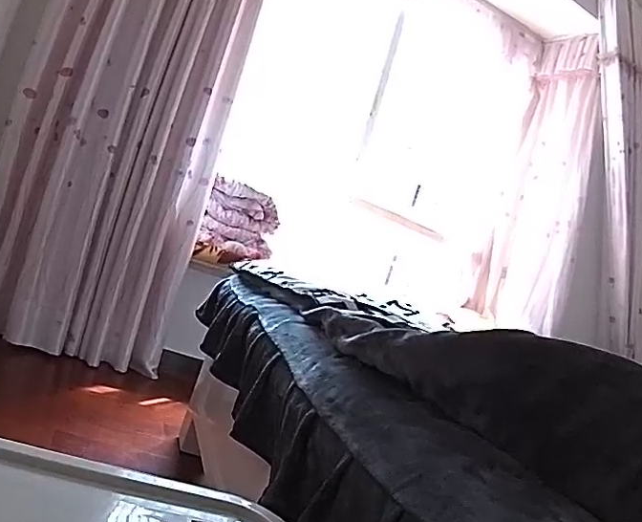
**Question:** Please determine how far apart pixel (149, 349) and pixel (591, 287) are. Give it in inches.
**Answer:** 83.1 in

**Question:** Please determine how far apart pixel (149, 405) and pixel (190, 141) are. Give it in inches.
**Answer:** 36.1 in

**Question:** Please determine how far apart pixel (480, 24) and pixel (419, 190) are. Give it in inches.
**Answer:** 41.9 in

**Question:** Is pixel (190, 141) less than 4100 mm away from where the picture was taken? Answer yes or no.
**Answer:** Yes

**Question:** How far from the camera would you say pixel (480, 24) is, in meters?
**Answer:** 2.948 m

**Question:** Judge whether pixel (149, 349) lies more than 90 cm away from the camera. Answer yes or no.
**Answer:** Yes

